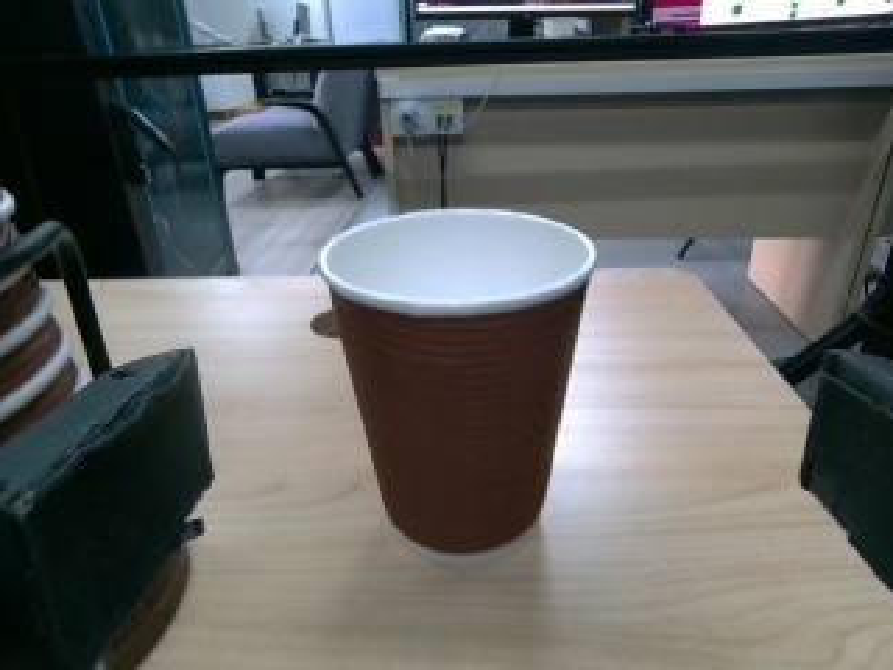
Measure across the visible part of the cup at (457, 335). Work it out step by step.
Actual size: about 12.4 cm
Endpoints: (457, 210), (457, 551)
Apparent size = 551 - 210 = 341 px
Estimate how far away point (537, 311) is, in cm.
16.5
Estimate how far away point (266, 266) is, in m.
2.434
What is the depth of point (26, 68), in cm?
103.1
